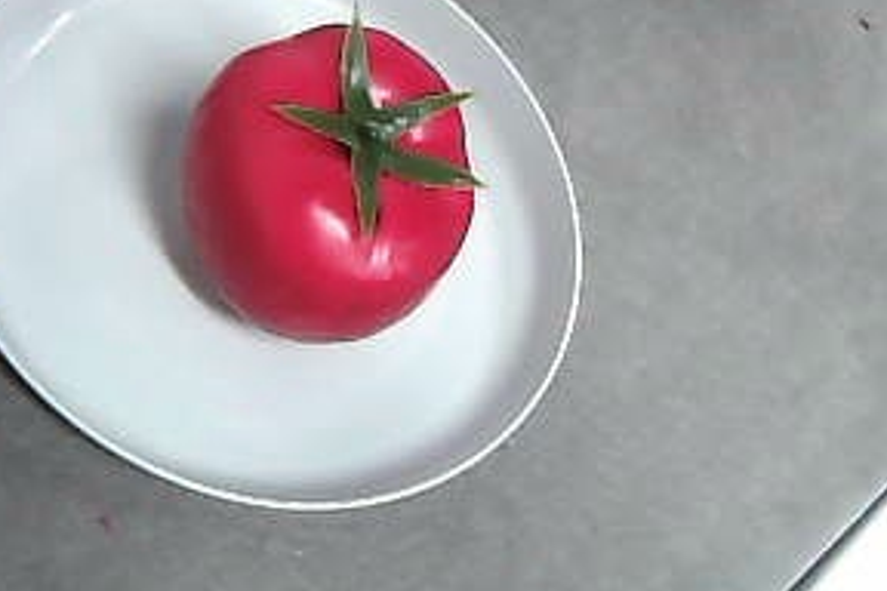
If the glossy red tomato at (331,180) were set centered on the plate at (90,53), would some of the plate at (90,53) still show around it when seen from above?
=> yes
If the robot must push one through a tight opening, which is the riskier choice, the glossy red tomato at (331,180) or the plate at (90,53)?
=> the plate
